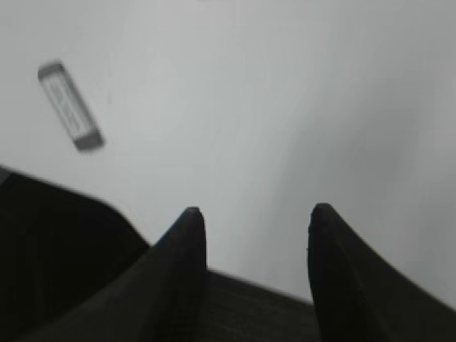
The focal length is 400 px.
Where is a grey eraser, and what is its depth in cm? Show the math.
Position in the image: (71, 105)
Opposite edges: (46, 64), (93, 149)
Span in pixels = sqrt((93 - 46)^2 + (149 - 64)^2) = 97 px
Physical span ≈ 5.9 cm
Distance = focal length * physical span / span in pixels = 400 * 5.9 / 97 = 24.3 cm
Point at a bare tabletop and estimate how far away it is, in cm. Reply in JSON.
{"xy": [344, 80], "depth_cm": 27.0}
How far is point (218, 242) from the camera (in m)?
0.285
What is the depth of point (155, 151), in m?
0.271
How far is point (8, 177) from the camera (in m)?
0.269
